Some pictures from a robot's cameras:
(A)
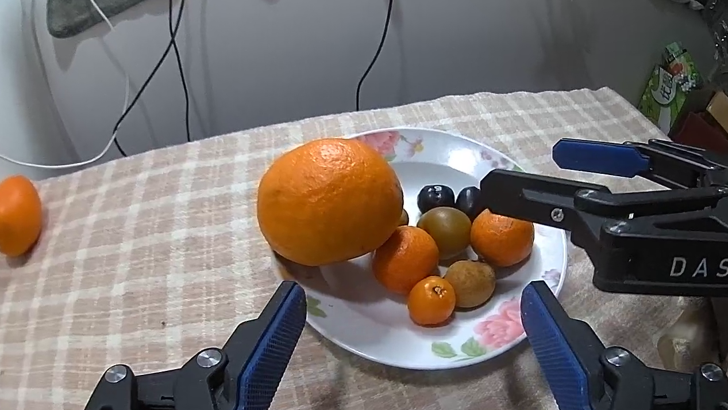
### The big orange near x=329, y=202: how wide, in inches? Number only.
2.7

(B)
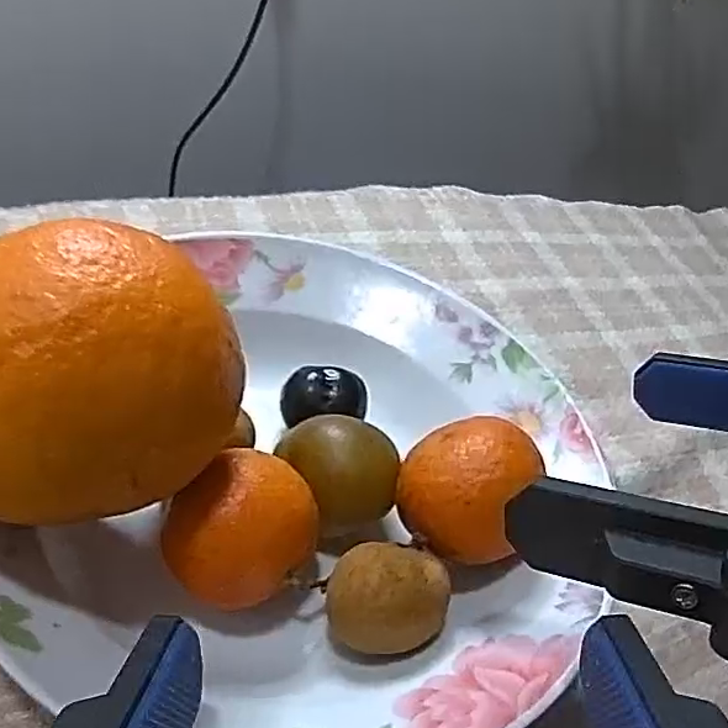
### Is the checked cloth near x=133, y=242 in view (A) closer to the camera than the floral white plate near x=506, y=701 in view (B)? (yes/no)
no

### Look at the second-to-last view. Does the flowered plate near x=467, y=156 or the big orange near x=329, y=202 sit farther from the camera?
flowered plate

